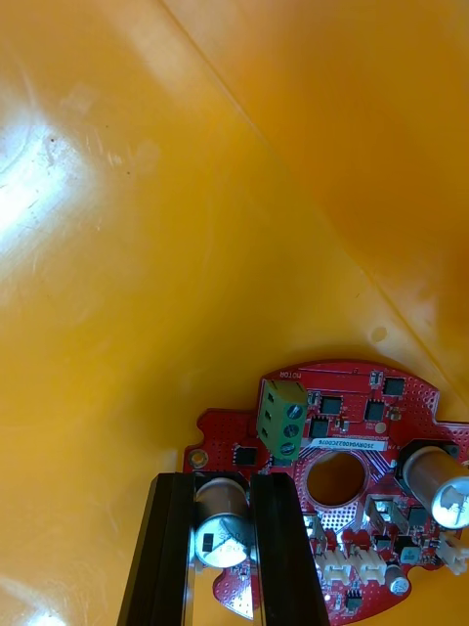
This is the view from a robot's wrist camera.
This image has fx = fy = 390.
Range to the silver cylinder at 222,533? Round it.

4 inches.

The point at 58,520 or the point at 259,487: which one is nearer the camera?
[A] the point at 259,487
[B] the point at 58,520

A

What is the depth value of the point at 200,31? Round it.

3 inches.

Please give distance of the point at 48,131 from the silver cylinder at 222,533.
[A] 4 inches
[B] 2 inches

A

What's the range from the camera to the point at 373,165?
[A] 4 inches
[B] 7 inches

A

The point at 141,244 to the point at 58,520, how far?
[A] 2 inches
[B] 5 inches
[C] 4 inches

C

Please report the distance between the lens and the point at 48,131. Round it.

3 inches.

